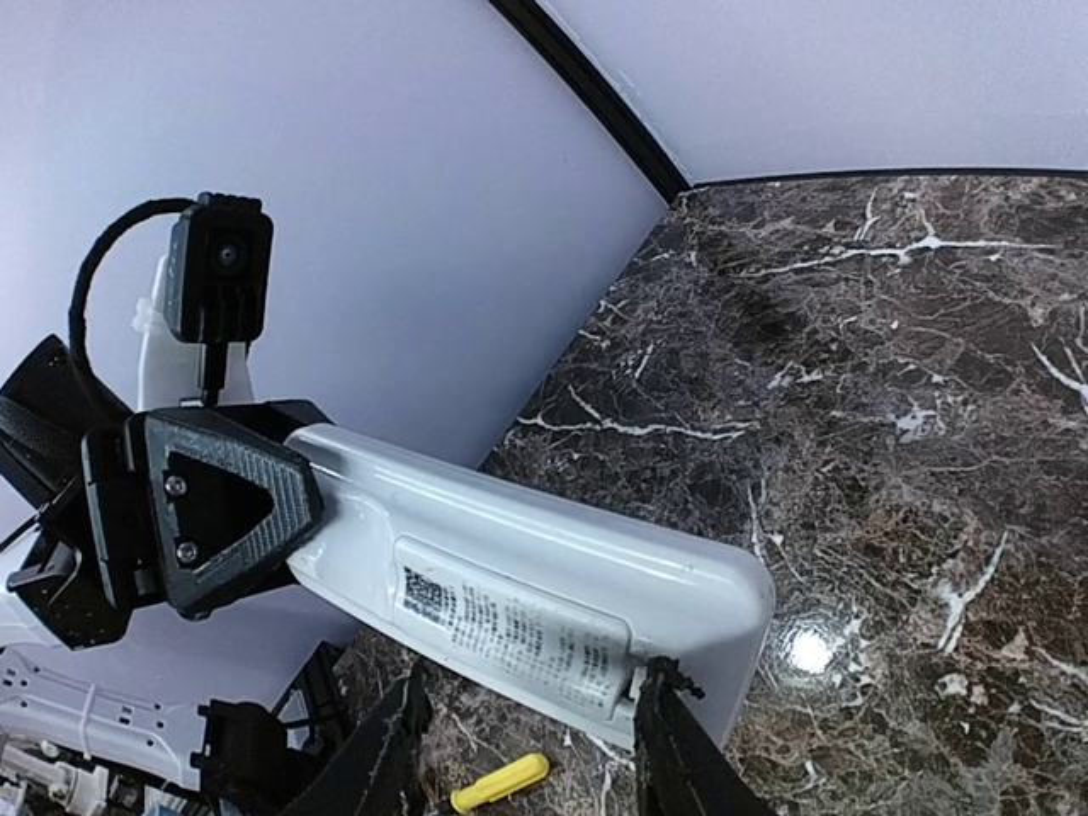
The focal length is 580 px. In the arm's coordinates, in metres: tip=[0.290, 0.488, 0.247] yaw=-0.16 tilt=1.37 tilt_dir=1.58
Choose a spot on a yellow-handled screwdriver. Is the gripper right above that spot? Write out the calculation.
Yellow-handled screwdriver: pixel (531, 769)
Going straight down, the gripper lands at: (593, 727)
Gap right in the picture ≈ -0.189 m
Gap up in the picture ≈ 0.062 m (measured parallel to the ground, though from here the point appears below the landing spot)
Picture right, in the arm's axes = (cos(yaw), sin(yaw)) = (cos(-0.16), sin(-0.16)) = (0.987, -0.159)
Picture up, in the arm's axes = (-sin(yaw), cos(yaw)) = (0.159, 0.987)
Move = gap right × picture right + gap up × picture up = -0.189 × (0.987, -0.159) + 0.062 × (0.159, 0.987) = (-0.177, 0.091) m
Goal = tip + move = (0.290, 0.488) + (-0.177, 0.091) = (0.113, 0.579) m
Distance to move = √((-0.177)² + 0.091²) = 0.199 m
Lined up (within 0.02 m)? 0.199 ≥ 0.02, so no
